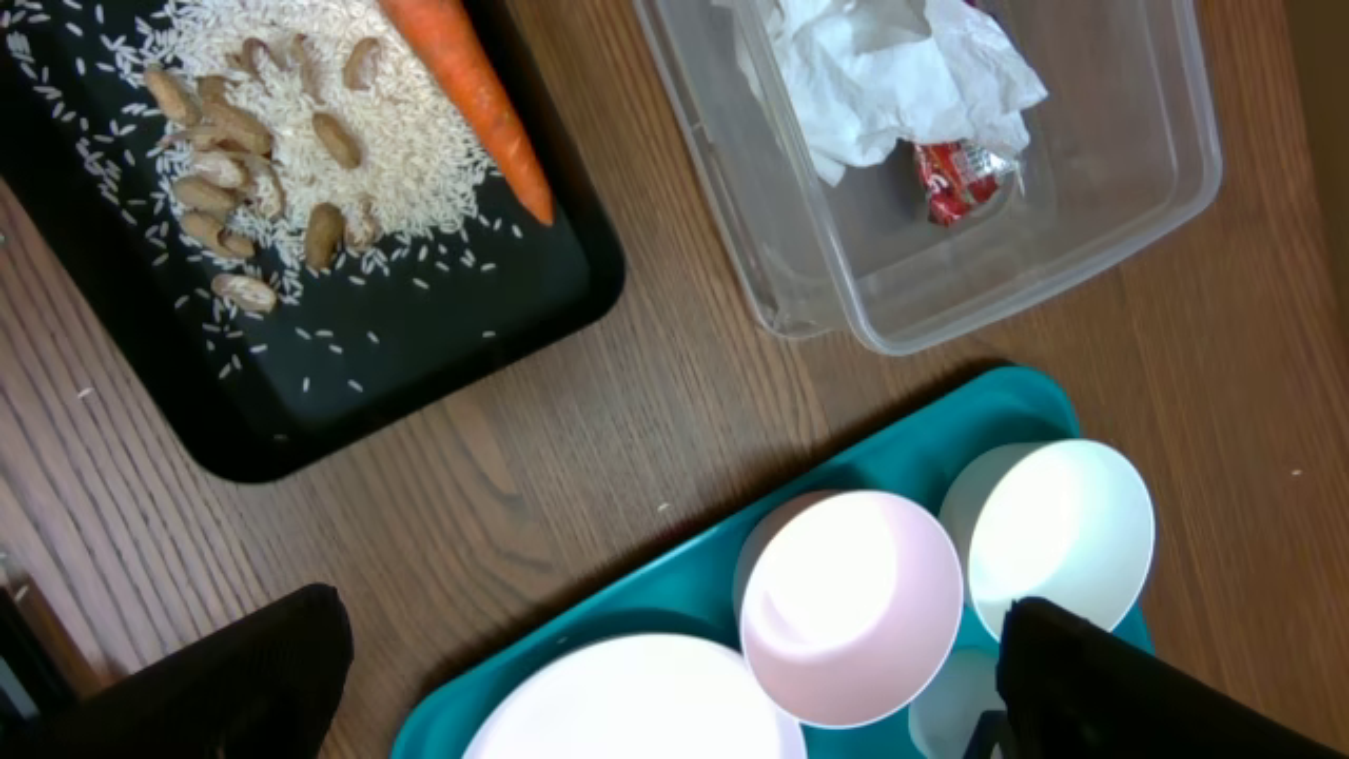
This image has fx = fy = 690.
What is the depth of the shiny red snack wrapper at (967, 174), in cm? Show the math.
True size ~ 3.4 cm
Edges: (964, 143), (972, 212)
Size in pixels = sqrt((972 - 964)**2 + (212 - 143)**2) = 69 px
Depth = focal length * true size / size in pixels = 690 * 3.4 / 69 = 34.0 cm
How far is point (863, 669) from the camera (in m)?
0.360
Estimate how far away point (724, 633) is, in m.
0.365
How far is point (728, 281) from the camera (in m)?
0.347
